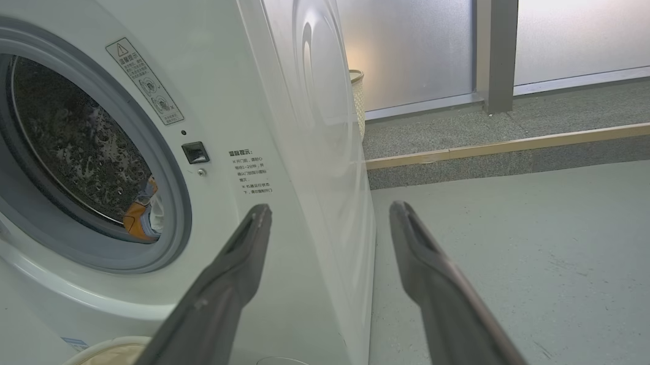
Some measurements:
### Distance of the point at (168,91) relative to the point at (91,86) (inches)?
about 3.2 inches

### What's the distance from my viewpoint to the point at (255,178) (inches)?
about 11.6 inches

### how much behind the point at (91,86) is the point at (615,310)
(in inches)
about 10.5 inches

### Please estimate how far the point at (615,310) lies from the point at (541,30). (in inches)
about 36.9 inches

